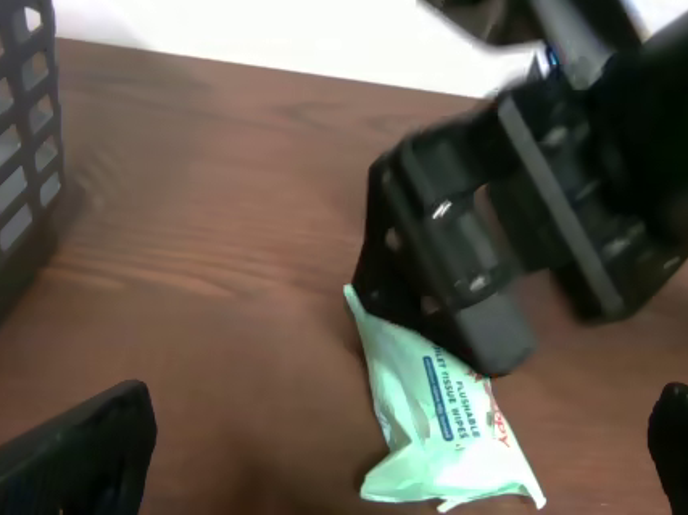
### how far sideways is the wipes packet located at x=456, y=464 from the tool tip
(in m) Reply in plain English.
From here, 0.026 m to the right.

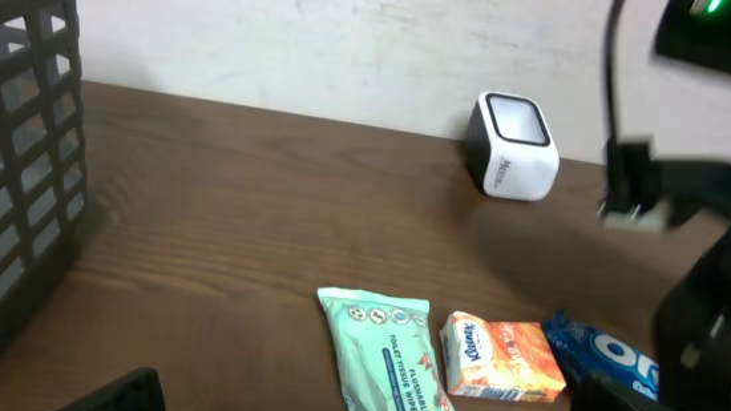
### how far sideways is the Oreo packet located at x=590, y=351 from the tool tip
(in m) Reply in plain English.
From here, 0.160 m to the right.

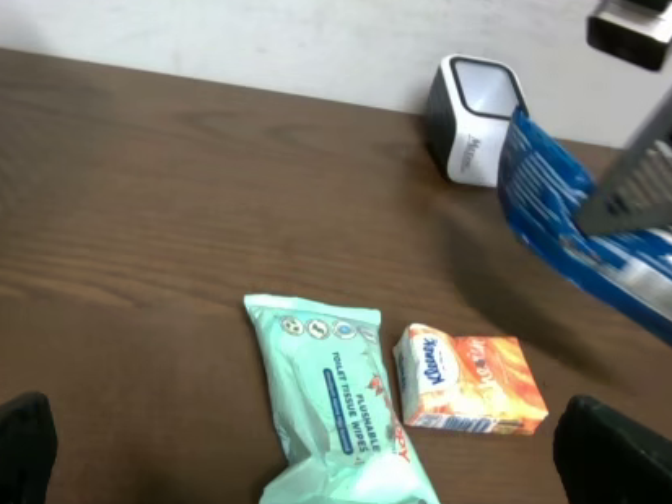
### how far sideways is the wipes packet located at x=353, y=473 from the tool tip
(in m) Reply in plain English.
From here, 0.024 m to the right.

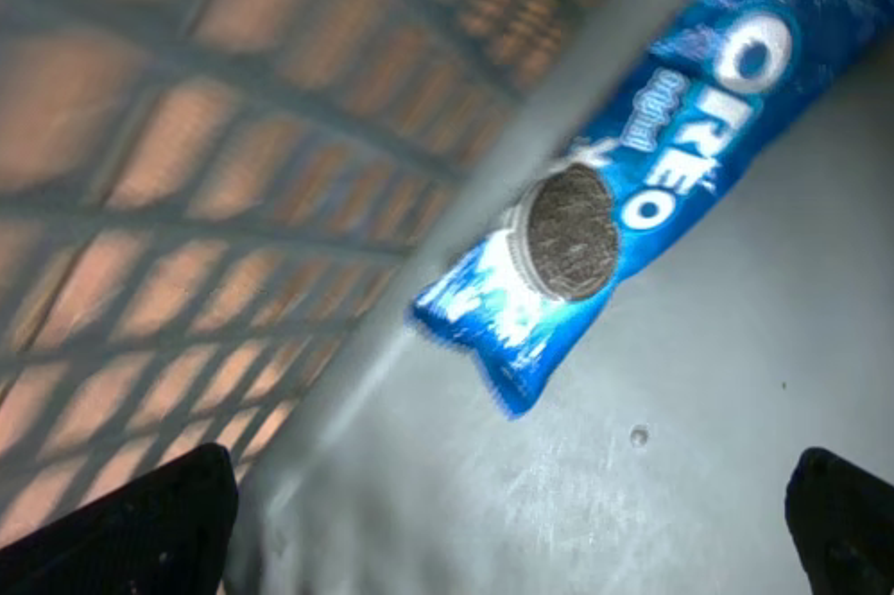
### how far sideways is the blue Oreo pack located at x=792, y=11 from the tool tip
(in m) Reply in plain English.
From here, 0.097 m to the right.

